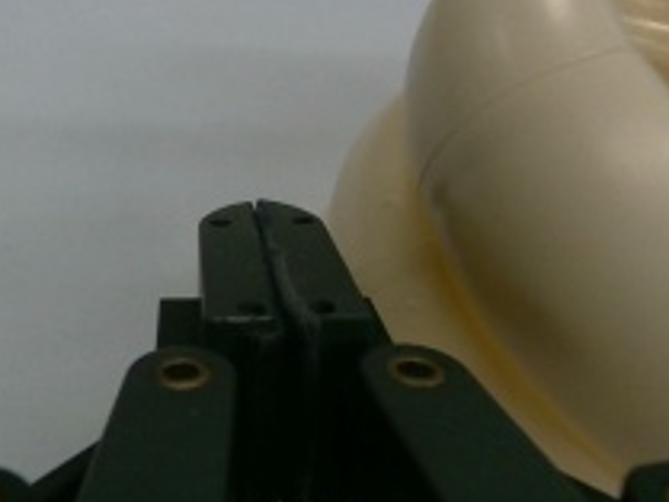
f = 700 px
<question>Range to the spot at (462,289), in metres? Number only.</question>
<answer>0.099</answer>
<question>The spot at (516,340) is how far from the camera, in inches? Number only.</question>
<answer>3.7</answer>
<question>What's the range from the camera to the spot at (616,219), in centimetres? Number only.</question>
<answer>8.2</answer>
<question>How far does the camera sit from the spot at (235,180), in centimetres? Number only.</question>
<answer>17.5</answer>
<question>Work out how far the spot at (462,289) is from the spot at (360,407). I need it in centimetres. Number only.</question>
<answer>3.0</answer>
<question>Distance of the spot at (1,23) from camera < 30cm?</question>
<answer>yes</answer>
